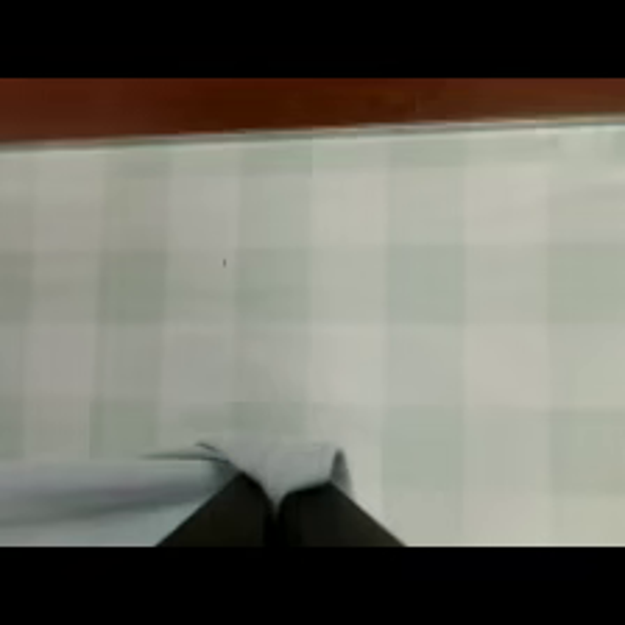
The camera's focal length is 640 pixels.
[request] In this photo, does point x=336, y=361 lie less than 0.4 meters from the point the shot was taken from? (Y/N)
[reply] Y
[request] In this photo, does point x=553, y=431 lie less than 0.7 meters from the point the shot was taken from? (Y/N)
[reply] Y
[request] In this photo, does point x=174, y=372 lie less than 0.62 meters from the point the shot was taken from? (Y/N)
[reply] Y
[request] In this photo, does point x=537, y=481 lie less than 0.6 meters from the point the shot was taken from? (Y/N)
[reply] Y
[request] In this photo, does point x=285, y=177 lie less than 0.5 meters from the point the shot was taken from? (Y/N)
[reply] Y
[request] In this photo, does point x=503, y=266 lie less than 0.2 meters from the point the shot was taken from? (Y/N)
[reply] N
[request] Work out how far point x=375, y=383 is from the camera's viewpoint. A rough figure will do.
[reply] The range from the camera to point x=375, y=383 is 0.32 meters.
